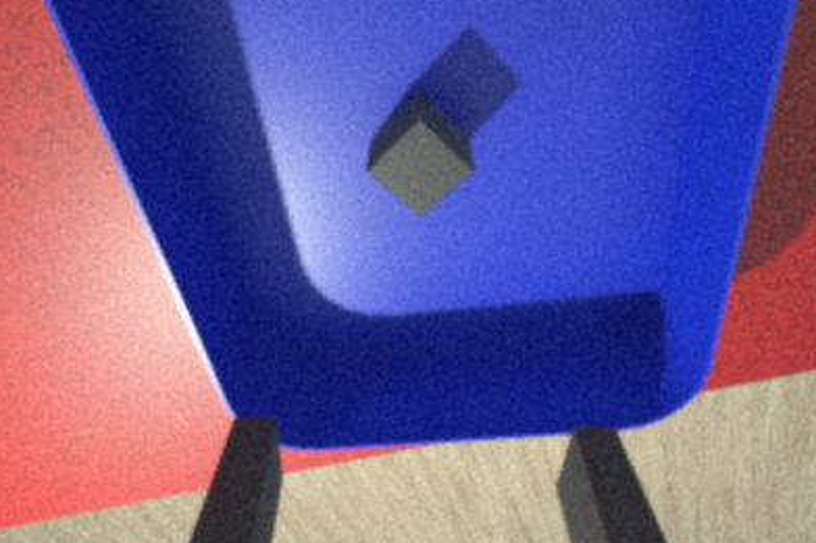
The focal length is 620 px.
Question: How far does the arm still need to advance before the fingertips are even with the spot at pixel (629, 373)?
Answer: 14.9 cm

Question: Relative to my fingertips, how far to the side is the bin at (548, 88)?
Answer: Right 6.0 cm

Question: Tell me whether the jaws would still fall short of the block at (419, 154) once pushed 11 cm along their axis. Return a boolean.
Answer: True

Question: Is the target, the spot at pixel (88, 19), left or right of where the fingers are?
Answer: Left

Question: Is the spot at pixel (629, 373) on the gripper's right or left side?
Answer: Right

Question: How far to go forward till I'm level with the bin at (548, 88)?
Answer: 18.0 cm

